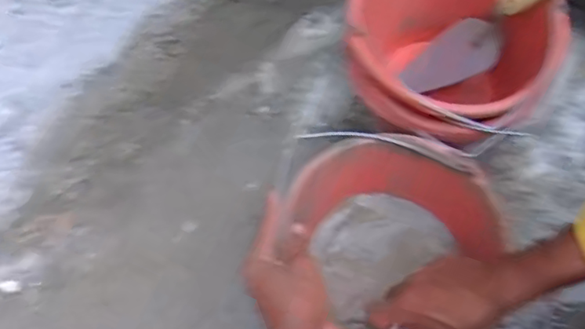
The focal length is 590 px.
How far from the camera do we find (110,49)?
739mm

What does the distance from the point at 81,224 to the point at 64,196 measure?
4.7cm

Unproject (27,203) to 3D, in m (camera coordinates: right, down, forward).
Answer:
(-0.349, 0.053, 0.806)

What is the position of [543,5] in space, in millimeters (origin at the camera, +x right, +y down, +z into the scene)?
(290, -184, 680)

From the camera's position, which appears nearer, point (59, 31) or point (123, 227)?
point (59, 31)

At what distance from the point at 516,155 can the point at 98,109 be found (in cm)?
56.6

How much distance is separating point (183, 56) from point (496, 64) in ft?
1.349

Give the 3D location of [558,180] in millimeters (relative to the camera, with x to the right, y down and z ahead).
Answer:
(367, 22, 798)

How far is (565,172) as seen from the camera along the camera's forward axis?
0.802 meters

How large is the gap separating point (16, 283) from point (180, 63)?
35.7 centimetres

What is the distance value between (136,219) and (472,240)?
0.434m

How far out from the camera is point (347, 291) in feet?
2.253

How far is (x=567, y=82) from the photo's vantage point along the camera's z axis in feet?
2.782

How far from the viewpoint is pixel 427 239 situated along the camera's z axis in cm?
68.7

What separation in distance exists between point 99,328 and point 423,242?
0.417 meters

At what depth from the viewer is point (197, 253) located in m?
0.782

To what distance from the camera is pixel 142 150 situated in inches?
33.80

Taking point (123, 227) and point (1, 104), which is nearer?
point (1, 104)

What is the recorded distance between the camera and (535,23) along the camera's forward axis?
693 mm

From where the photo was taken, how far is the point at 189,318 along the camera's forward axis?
29.45 inches
